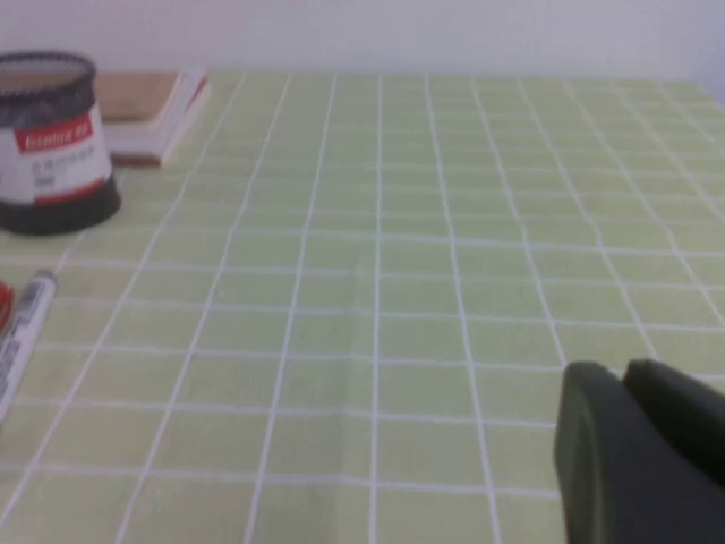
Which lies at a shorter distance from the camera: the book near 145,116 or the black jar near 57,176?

black jar

